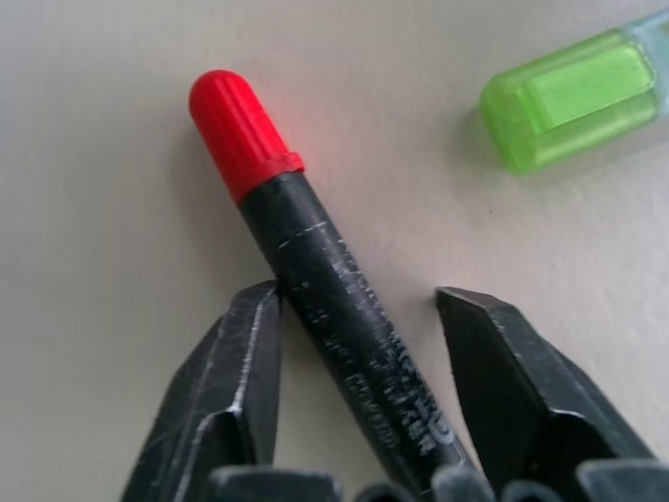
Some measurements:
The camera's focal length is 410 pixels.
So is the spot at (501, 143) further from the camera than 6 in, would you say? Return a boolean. False
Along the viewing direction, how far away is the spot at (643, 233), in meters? 0.102
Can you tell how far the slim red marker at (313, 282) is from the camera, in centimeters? 8.9
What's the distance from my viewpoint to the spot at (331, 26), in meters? 0.108
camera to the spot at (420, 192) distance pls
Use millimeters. 104
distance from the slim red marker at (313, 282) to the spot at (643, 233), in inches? 3.3
